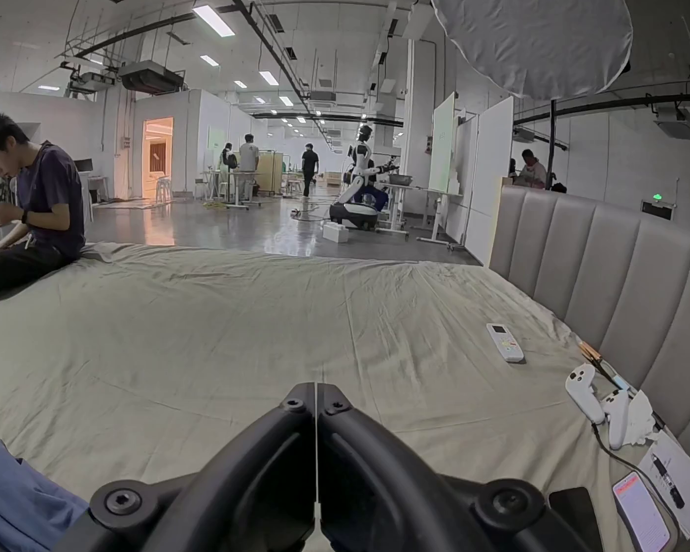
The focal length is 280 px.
- Could you estimate how far the surface at column 414, row 133 is from the camera? (in feet)
= 17.2
- Work out how far the surface at column 385, row 207 is from the camera's viewpoint. (in feet)
= 16.9
- What's farther from the viewpoint: the surface at column 400, row 247 or the surface at column 351, row 24?
= surface at column 351, row 24
- Tell me: the surface at column 440, row 240 or the surface at column 423, row 213, which is nearer the camera?
= surface at column 440, row 240
- Is the surface at column 105, row 83 less than 7 ft out from the lens?
= no
- Determine the distance from the surface at column 385, row 207 to the surface at column 351, row 24. (in feet)
= 14.8
